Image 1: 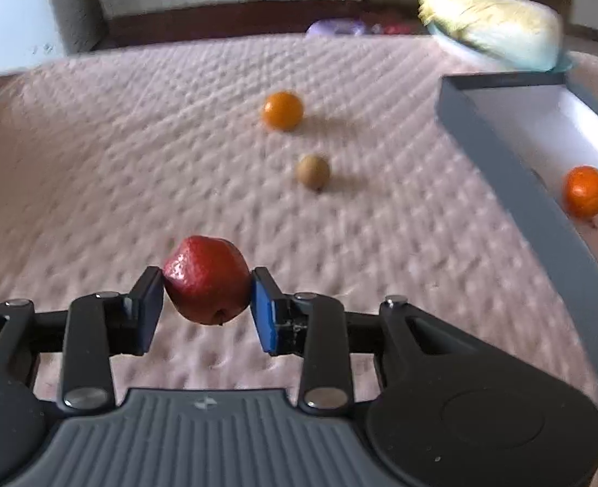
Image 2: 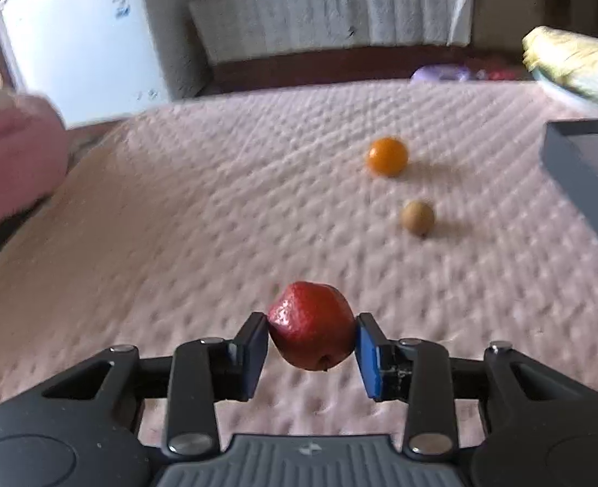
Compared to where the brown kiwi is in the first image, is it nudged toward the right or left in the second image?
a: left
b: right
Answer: b
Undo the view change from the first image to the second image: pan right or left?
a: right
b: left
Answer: a
